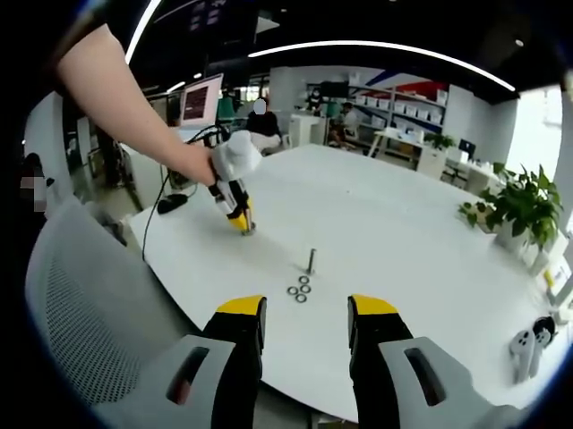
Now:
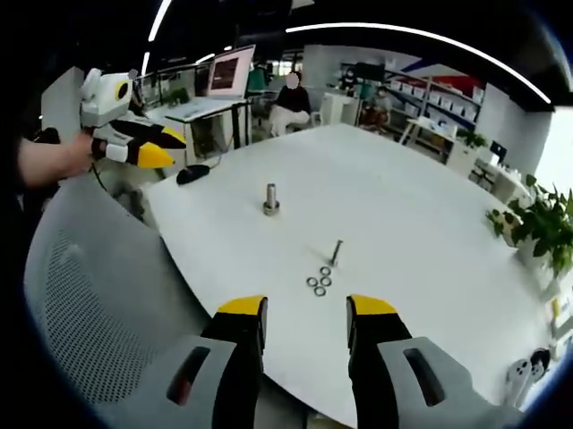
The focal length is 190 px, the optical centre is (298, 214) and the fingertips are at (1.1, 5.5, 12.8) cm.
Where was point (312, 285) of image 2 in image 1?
[293, 293]
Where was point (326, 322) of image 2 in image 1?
[311, 325]
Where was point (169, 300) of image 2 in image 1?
[159, 318]
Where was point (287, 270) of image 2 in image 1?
[268, 282]
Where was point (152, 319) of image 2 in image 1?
[145, 336]
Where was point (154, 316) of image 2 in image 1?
[146, 333]
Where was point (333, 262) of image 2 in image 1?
[310, 271]
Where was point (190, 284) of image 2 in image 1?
[177, 301]
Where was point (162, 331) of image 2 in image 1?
[154, 344]
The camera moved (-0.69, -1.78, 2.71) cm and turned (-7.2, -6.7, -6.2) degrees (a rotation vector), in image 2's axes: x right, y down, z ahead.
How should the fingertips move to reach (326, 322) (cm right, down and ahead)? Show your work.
In image 1: (311, 325)
Lens distortion: large, but it mostly cancels out here
With the camera's turn undone = (311, 325) rotated by (7.2, 6.7, 6.2) degrees = (322, 298)
Shift in y = 298 - 322 = -24 px
Pixels from centre = 298 - 214 = 84 px
Depth = (focal length × move down - pixels from centre × move ahead) / shift = (190 × (-1.78) - 84 × 2.71) / (-24) = (-338.2 - 227.64) / (-24) = -565.84 / (-24) = 23.6 cm
Right of the camera ≈ 3.9 cm
Down from the camera ≈ 15.3 cm
From the fingertips = (right, down, depth) - fingertips = (3.9, 15.3, 23.6) - (1.1, 5.5, 12.8) = (2.8, 9.8, 10.8) cm
Between the fingers? no
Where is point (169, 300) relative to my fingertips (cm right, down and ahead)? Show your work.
In image 1: (159, 318)
Lens distortion: too large to triangulate
Depth ≈ 23.0 cm
Right of the camera ≈ -20.9 cm
Down from the camera ≈ 14.0 cm
From the fingertips = (right, down, depth) - fingertips = (-20.9, 14.0, 23.0) - (1.1, 5.5, 12.8) = (-22.0, 8.5, 10.2) cm
Between the fingers? no
